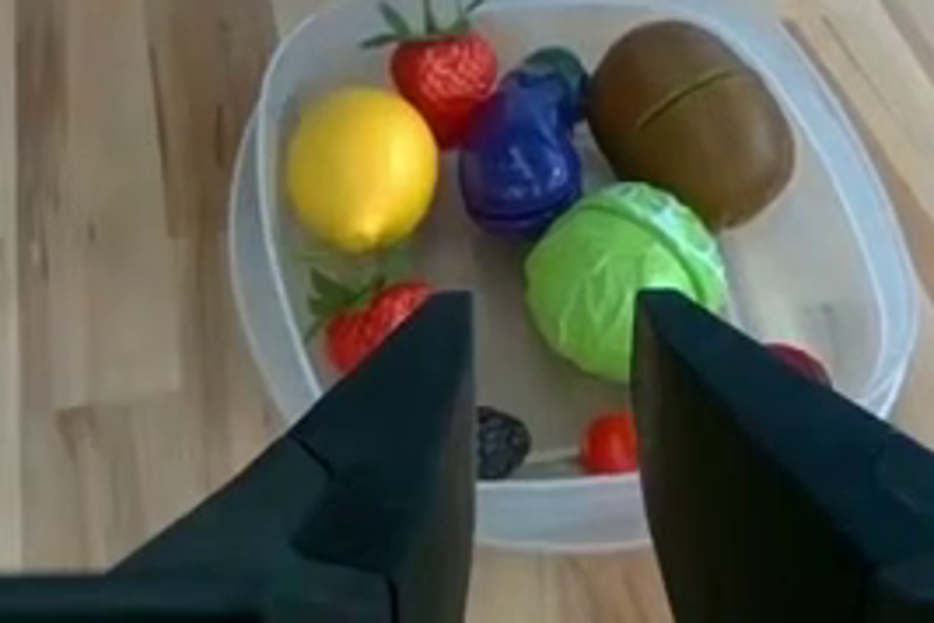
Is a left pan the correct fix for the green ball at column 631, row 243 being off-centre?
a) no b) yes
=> a
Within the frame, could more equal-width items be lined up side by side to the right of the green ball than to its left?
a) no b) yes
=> a
